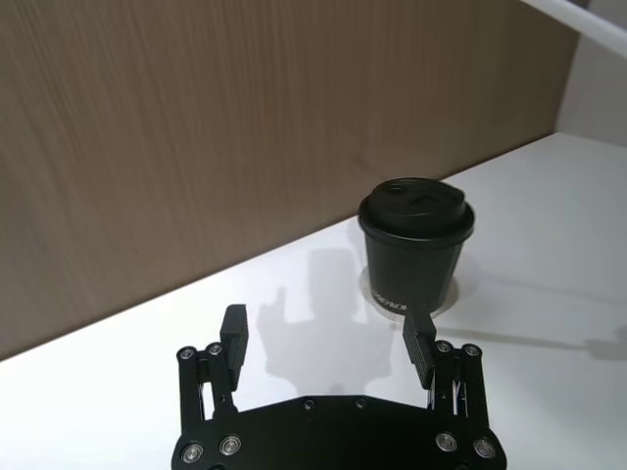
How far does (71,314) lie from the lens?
334mm

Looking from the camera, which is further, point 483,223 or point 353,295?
point 483,223

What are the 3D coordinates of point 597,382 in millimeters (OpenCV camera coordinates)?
(196, 100, 263)

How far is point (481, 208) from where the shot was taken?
470 millimetres

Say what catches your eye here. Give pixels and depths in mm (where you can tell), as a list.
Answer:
- cup (416,253): 279 mm
- straw (578,18)

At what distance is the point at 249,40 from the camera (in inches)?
12.66

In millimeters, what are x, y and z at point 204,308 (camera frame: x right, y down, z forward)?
(-101, 67, 358)

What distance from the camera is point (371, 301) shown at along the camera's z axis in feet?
1.148

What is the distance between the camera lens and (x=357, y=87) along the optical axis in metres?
0.401

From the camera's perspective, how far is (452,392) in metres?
0.141

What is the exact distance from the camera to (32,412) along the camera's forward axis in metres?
0.276

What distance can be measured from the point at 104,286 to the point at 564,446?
1.194 ft

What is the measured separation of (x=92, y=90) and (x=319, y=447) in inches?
11.11

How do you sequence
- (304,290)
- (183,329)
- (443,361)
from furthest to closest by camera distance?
(304,290) → (183,329) → (443,361)

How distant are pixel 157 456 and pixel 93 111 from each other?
243 mm

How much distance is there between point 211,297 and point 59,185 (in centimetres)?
15.8

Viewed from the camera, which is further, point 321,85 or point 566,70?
point 566,70

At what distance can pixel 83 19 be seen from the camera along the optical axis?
0.836 feet
